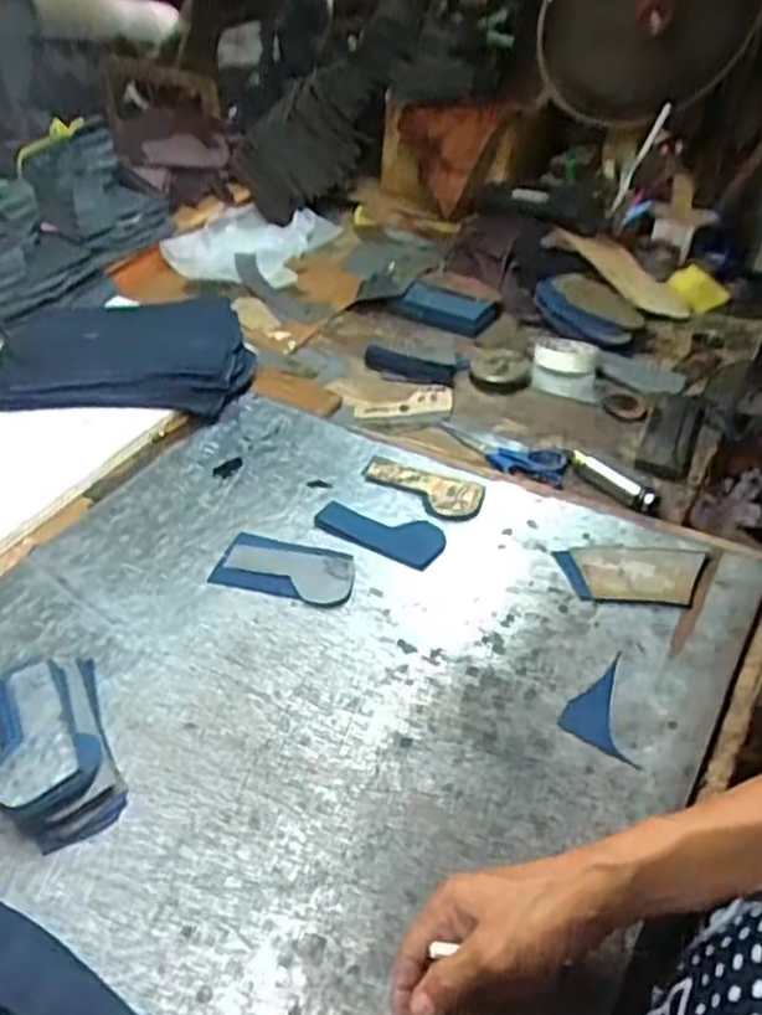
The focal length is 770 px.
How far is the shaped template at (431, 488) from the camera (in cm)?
82.1
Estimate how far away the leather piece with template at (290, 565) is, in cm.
74.1
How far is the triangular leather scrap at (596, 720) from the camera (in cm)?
61.2
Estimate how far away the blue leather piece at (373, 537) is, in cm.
77.2
